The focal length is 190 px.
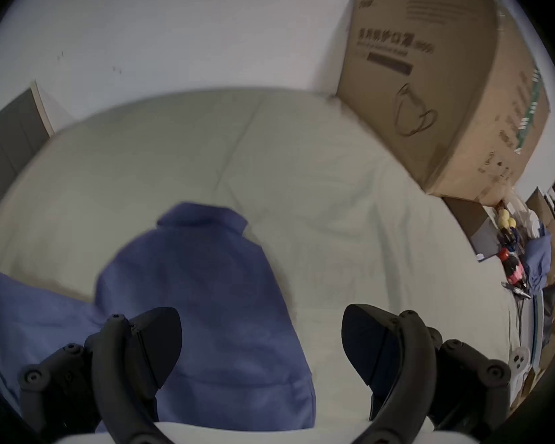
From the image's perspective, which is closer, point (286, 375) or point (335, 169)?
point (286, 375)

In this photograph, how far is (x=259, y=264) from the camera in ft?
0.576

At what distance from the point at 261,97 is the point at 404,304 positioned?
58.6cm

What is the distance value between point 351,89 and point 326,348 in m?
0.740

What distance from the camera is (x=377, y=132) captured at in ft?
1.451

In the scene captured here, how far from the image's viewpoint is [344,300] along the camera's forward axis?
0.169m

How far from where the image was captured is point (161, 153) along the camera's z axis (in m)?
0.274

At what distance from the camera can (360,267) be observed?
19.2cm

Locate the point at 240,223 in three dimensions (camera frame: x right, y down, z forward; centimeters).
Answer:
(-4.0, 0.1, 20.0)

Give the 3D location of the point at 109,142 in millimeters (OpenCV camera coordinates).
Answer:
(-386, -187, 297)

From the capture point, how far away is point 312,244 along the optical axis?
203mm

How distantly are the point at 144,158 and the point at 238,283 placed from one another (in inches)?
10.80

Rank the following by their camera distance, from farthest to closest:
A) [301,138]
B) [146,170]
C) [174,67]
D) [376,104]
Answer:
1. [174,67]
2. [376,104]
3. [301,138]
4. [146,170]

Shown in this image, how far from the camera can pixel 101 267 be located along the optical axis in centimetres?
14.6

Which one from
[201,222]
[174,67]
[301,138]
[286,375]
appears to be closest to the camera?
[286,375]

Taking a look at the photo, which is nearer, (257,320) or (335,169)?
(257,320)

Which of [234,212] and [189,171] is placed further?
[189,171]

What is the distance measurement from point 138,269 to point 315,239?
18.8 centimetres

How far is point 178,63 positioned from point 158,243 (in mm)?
741

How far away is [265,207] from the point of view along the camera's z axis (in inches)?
8.85

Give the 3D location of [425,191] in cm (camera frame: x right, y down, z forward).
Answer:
(30.3, -6.1, 30.8)

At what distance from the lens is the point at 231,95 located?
48.1 centimetres

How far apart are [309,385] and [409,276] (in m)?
0.167
